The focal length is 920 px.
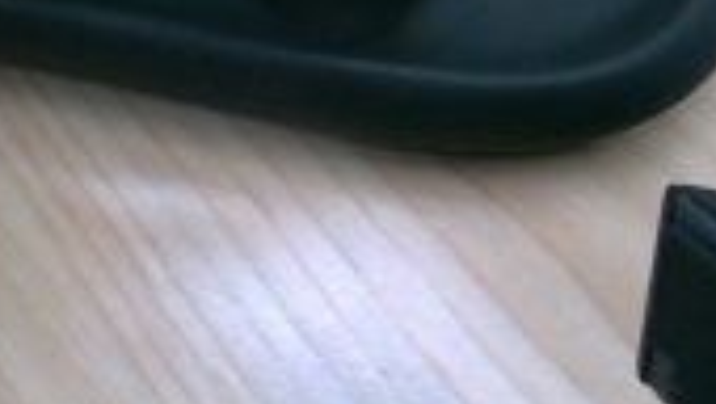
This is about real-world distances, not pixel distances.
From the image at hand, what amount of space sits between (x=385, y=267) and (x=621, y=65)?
0.166 feet

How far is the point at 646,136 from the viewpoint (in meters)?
0.174

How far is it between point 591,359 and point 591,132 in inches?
1.49

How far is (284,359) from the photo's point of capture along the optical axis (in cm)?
14.8

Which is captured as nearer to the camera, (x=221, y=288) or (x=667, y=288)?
(x=667, y=288)

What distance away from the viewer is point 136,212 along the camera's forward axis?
16.1cm

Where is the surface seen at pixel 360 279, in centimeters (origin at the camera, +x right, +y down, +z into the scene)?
(0.0, 1.3, 15.6)

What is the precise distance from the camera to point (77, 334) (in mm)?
149

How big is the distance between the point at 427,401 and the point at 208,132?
6.4cm

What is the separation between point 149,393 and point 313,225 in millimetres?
41

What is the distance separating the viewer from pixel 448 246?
160mm

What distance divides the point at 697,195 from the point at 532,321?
0.063 metres

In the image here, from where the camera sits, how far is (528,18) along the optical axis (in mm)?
162

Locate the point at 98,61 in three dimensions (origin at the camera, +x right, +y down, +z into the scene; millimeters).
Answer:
(-47, -26, 162)

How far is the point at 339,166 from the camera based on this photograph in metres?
0.168

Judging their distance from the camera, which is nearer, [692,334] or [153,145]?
[692,334]

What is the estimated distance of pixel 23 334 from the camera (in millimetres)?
148

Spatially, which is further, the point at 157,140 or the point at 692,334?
the point at 157,140

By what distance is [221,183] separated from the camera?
0.542ft

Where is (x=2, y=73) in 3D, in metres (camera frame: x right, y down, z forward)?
(-0.072, -0.026, 0.176)

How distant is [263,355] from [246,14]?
5.8cm
